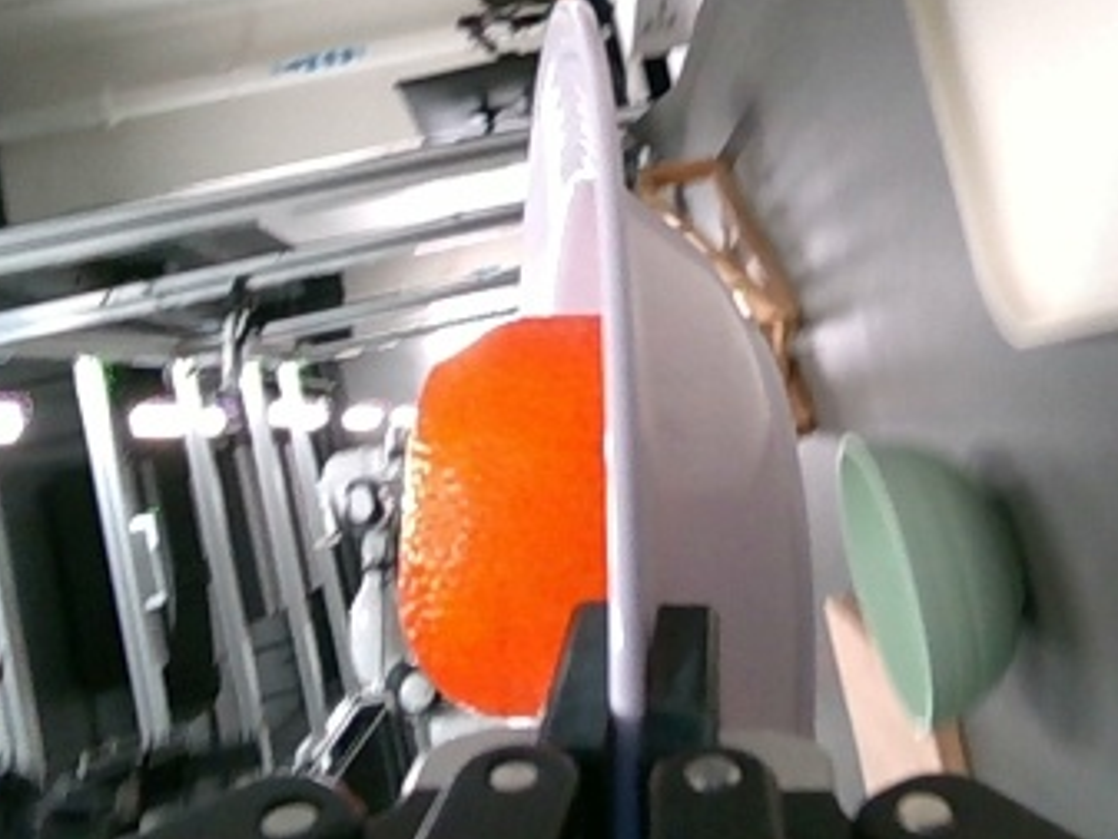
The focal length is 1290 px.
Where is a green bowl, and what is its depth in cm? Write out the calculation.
Pixel: (927, 538)
Endpoints: (895, 446), (979, 698)
Apparent size = sqrt((979 - 895)^2 + (698 - 446)^2) = 266 px
Real size ≈ 11.1 cm
Distance from the camera = focal length * real size / apparent size = 1290 * 11.1 / 266 = 53.8 cm
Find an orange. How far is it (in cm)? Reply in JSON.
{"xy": [505, 462], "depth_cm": 18.8}
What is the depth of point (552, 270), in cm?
27.9
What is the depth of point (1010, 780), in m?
0.649
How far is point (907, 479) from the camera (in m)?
0.556
